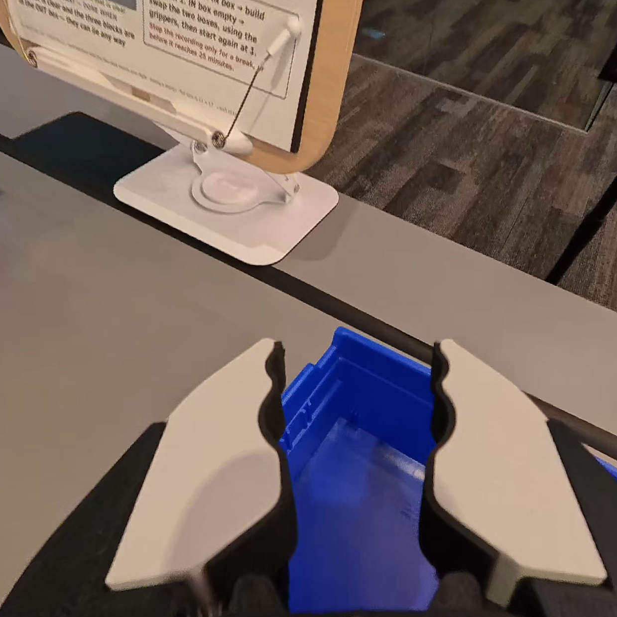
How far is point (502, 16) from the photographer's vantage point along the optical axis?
342.8cm

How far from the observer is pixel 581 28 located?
11.020 ft

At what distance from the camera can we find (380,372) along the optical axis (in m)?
0.261

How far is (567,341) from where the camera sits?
0.378m

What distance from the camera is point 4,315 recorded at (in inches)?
15.86

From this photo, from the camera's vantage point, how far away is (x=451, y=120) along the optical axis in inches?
88.30

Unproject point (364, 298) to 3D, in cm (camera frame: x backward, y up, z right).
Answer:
(-41.6, 0.6, 6.2)

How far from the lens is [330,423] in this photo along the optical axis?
311 mm

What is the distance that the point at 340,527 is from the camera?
0.268m

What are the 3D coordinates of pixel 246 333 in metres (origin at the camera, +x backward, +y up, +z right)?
(-0.388, -0.028, -0.054)

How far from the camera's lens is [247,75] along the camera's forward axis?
319mm

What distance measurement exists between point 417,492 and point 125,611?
271 millimetres

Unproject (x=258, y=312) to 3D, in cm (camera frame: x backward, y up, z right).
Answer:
(-40.5, -0.9, -4.4)
